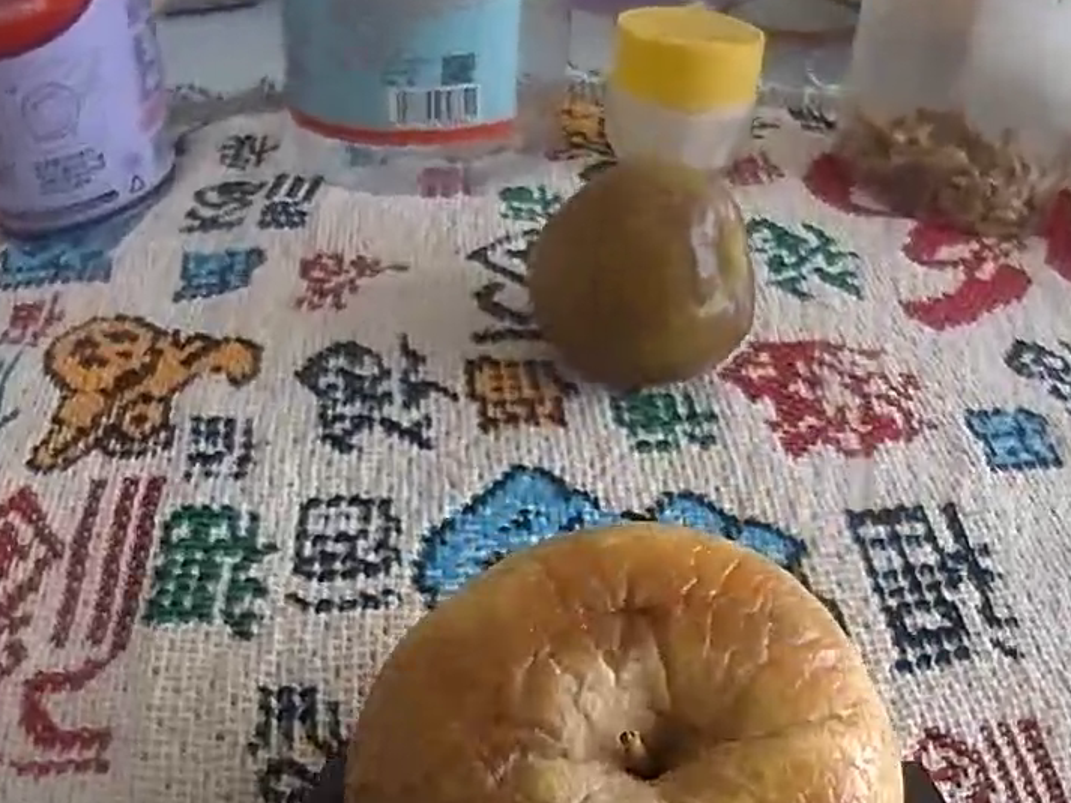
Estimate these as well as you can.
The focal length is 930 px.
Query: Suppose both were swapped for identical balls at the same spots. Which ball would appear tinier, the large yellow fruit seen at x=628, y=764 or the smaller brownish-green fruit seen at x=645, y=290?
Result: the smaller brownish-green fruit
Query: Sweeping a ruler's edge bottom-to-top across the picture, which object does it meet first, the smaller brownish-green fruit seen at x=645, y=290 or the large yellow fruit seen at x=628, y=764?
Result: the large yellow fruit
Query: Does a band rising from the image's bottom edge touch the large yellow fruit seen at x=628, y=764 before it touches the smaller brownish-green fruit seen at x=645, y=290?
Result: yes
